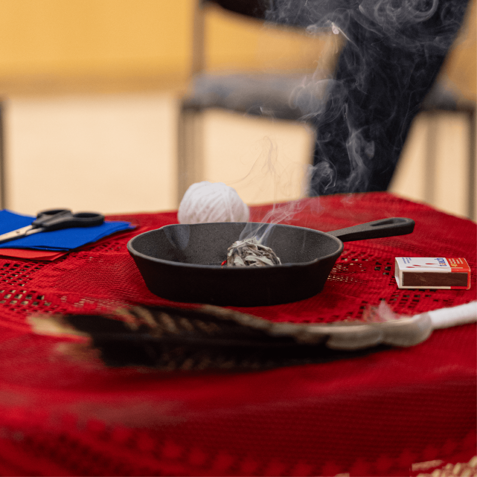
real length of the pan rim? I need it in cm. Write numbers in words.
Fifteen centimetres
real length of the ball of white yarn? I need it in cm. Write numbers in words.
Seven centimetres
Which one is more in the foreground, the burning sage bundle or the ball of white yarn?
The burning sage bundle
